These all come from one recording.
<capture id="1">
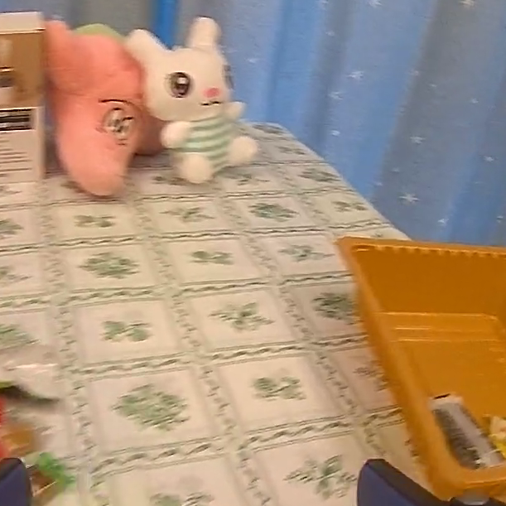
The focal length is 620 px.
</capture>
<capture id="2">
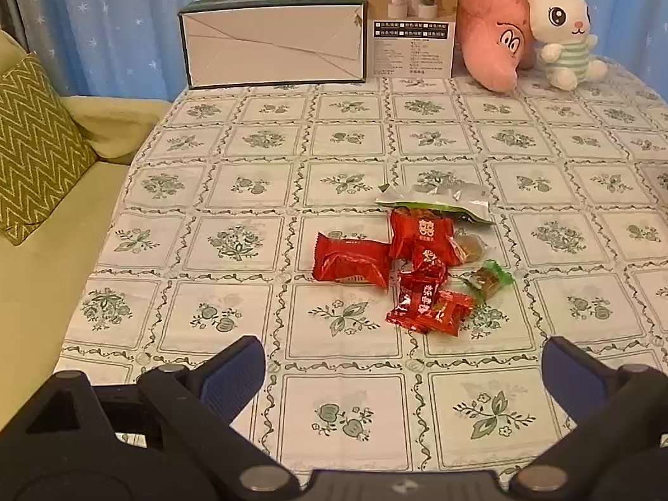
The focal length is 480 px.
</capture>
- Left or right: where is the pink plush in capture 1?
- Left.
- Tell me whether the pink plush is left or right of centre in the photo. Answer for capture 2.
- Right.
